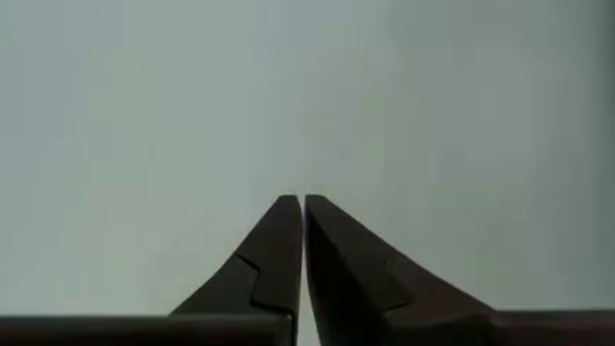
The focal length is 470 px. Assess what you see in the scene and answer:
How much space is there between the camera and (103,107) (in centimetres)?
25.4

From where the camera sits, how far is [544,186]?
0.933ft

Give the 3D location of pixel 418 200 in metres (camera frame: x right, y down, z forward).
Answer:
(0.062, 0.015, 0.273)

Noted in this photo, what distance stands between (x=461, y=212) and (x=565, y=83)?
10.5cm

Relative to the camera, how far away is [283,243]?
0.081 m

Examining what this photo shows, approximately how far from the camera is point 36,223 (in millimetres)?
243

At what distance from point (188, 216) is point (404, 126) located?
5.27 inches

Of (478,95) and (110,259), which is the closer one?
(110,259)

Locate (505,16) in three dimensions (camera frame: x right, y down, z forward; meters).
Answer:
(0.122, -0.097, 0.294)

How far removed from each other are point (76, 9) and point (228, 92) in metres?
0.102

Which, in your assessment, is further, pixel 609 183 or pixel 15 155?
pixel 609 183

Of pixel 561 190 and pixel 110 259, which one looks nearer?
pixel 110 259

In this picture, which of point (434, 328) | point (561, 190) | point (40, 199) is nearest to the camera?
point (434, 328)

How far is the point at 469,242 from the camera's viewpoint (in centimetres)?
27.5

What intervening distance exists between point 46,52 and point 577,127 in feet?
1.036

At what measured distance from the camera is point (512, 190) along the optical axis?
0.282m

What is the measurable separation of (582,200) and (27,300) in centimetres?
31.5

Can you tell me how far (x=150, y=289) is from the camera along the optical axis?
0.813 ft

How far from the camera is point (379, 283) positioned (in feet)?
0.229

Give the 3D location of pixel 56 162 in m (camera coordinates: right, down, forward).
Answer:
(-0.139, -0.006, 0.247)

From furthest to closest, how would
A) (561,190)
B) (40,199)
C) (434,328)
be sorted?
(561,190), (40,199), (434,328)

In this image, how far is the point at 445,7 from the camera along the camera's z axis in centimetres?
28.9

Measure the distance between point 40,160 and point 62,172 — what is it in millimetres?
14
